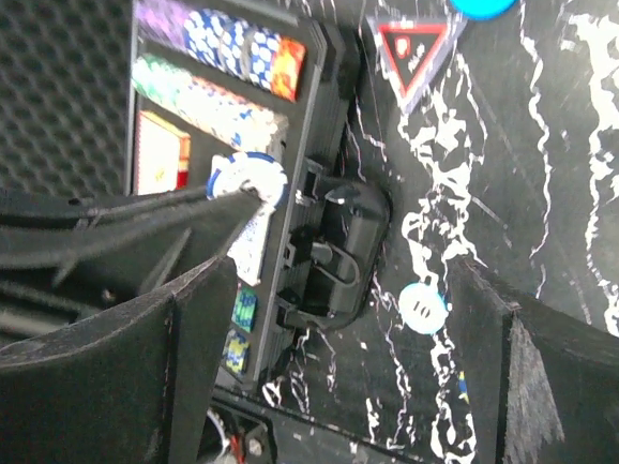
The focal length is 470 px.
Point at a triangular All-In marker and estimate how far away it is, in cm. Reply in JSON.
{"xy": [416, 41], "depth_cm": 30.6}
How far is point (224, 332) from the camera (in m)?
0.140
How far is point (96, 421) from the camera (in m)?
0.072
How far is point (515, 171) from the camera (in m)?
0.295
